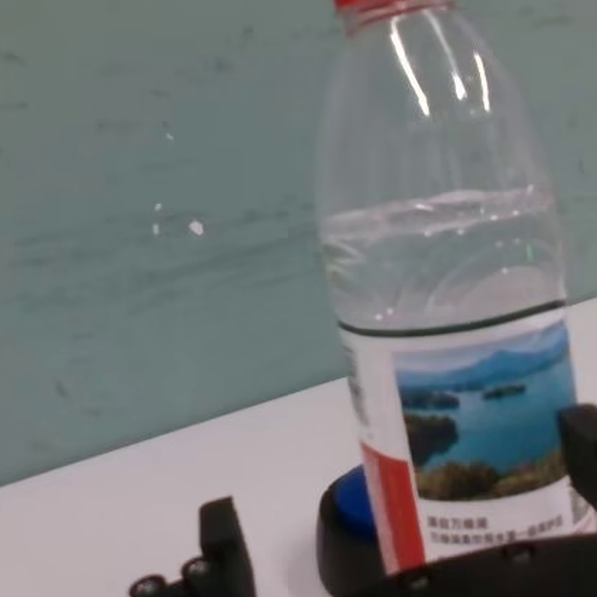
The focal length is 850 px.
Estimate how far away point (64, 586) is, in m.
0.38
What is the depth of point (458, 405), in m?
0.22
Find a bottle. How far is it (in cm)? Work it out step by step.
Pixel: (439, 217)
Opposite edges: (328, 274), (559, 229)
Apparent size = sqrt((559 - 328)^2 + (274 - 229)^2) = 235 px
Real size: about 5.9 cm
Depth = focal length * real size / apparent size = 850 * 5.9 / 235 = 21.3 cm
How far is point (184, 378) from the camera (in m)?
0.55
